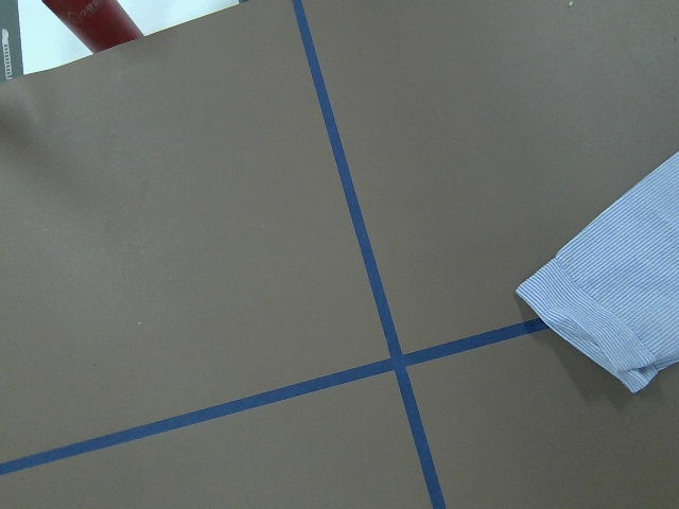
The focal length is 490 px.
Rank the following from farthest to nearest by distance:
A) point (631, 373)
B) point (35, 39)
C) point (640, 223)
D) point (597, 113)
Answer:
1. point (35, 39)
2. point (597, 113)
3. point (640, 223)
4. point (631, 373)

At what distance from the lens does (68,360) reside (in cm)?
45.0

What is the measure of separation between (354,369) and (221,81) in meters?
0.315

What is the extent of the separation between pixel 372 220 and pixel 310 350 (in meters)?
0.127

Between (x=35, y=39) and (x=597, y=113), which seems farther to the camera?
(x=35, y=39)

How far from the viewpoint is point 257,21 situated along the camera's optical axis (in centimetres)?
51.0

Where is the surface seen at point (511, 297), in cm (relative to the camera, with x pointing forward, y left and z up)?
(40.9, -14.2, -3.3)

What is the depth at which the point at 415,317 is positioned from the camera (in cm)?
41.5

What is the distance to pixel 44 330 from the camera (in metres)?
0.461

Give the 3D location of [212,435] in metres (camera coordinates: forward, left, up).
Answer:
(0.416, 0.107, -0.150)

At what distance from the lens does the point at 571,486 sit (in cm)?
36.9

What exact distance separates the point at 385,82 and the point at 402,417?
1.005 ft

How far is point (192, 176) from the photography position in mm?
478

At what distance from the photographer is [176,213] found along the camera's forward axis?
0.470 meters

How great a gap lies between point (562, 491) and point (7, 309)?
20.17 inches

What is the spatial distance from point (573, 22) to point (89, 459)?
1.930 feet

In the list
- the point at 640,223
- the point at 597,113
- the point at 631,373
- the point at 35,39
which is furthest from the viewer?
the point at 35,39

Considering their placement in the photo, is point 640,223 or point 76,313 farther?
point 76,313

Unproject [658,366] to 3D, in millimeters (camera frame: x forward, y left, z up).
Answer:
(371, -240, -82)

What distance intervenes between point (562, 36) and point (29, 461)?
0.618m

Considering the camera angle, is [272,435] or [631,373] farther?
[272,435]

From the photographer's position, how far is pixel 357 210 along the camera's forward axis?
1.462ft

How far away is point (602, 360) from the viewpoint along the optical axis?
0.378m
